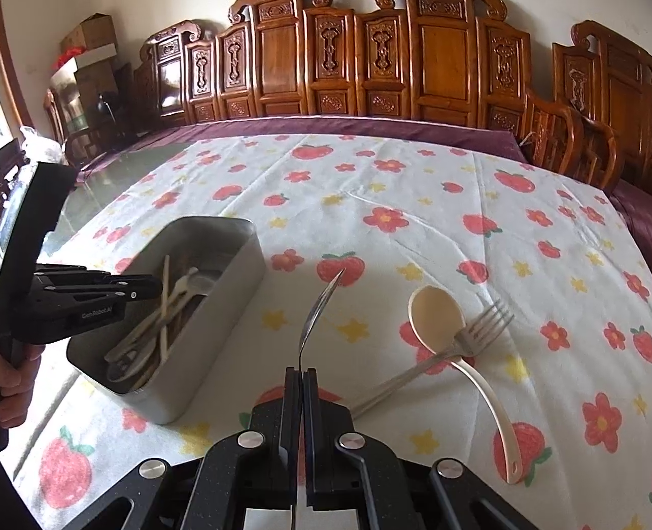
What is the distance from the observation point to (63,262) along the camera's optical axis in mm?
406

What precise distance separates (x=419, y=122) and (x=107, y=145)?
65.60 inches

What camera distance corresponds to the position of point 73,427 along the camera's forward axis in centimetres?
19.0

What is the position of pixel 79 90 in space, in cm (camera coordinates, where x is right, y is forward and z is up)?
(-141.1, 120.5, 111.8)

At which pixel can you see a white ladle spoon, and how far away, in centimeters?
(437, 315), 24.5 centimeters

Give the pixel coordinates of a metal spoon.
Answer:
[320,309]

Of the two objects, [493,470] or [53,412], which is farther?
[53,412]

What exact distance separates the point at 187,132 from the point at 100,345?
139.7 cm

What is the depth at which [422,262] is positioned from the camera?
0.321m

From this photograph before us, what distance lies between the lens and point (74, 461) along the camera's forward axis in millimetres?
165

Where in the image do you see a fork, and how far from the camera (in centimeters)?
(454, 350), 22.2 centimeters

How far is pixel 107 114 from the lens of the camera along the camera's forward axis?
1.387 m

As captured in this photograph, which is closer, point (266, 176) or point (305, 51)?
point (266, 176)

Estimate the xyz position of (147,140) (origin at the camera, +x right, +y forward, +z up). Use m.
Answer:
(-0.941, 1.402, 0.709)

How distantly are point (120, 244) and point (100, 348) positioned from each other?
233 millimetres

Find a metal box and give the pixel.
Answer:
(231, 284)

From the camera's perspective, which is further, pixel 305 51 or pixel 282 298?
pixel 305 51

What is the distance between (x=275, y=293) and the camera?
0.993 feet

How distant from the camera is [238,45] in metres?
1.200

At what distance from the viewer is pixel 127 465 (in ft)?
0.561

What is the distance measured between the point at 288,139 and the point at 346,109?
2.227ft
